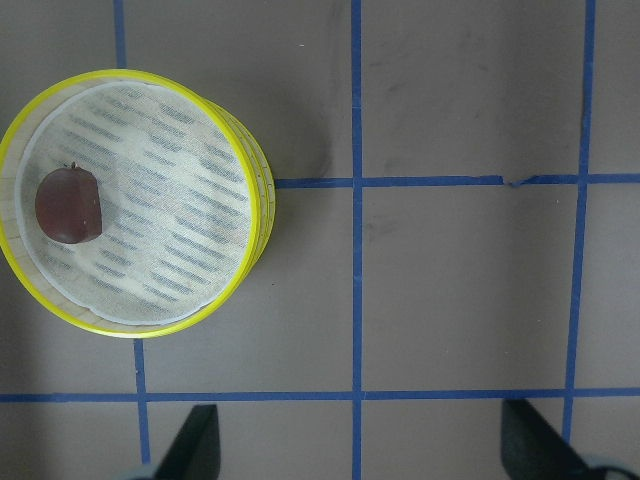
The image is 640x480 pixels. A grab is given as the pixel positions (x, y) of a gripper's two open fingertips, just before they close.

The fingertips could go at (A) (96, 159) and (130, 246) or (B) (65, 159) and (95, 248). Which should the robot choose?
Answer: B

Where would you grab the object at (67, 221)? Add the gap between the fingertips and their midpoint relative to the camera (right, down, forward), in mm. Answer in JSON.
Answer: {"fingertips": [[64, 162], [84, 248]], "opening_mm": 75, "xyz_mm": [-214, -30, 401]}

